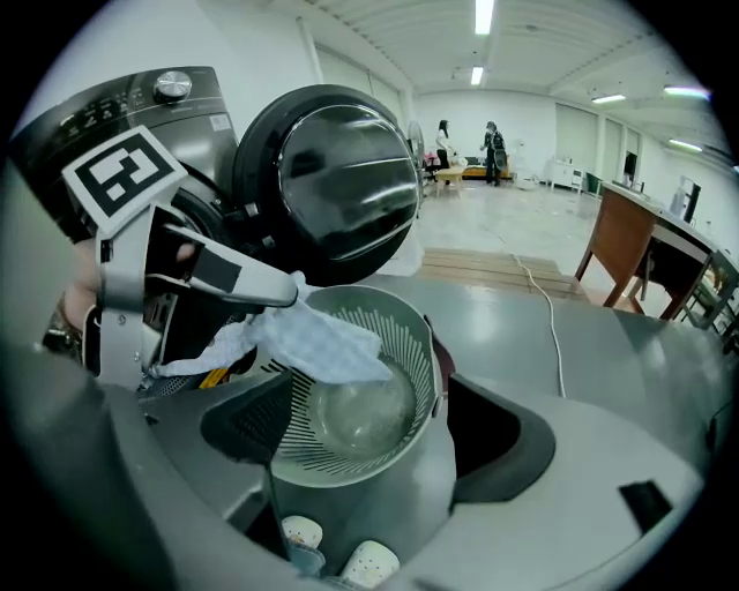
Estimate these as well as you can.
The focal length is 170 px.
Between the basket at (427,335) and the spot at pixel (331,201), how much farther out is the latter? Roughly is fine.
2 inches
Between the spot at pixel (377,303) and the spot at pixel (490,255), how much farther out is the latter?
(A) 51 inches
(B) 9 inches
(C) 28 inches
(D) 16 inches
(C) 28 inches
Between the spot at pixel (290,170) and the spot at pixel (375,299), how much farther out is the latter?
(A) 1 inch
(B) 2 inches
(C) 4 inches
(C) 4 inches
How far would I have to move to get from the spot at pixel (380,132) to the basket at (427,335) in a straight line?
(A) 16 inches
(B) 10 inches
(A) 16 inches
Compute the depth of the spot at pixel (261,364) in camera coordinates.
(A) 7 inches
(B) 13 inches
(B) 13 inches
From the camera's point of view, is the spot at pixel (380,132) more than 20 inches away?
(A) No
(B) Yes
(A) No
